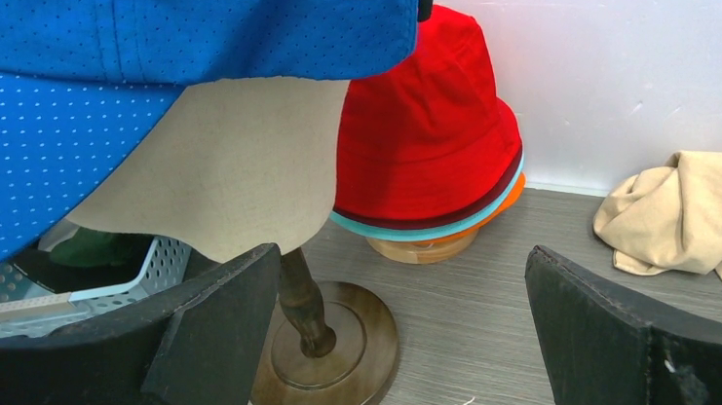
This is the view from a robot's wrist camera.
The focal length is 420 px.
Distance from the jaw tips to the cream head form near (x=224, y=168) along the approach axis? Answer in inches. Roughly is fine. Still 2 in.
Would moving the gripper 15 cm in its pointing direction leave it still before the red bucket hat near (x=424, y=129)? Yes
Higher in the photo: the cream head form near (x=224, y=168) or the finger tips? In the photo, the cream head form near (x=224, y=168) appears higher than the finger tips.
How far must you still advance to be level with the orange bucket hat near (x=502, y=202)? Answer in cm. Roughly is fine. That'd be 21 cm.
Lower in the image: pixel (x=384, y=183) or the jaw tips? In the image, the jaw tips appear lower than pixel (x=384, y=183).
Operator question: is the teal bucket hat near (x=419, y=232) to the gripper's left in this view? No
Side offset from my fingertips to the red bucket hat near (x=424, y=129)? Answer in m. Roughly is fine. About 0.02 m to the right, I think.
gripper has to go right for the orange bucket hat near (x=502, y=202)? Yes
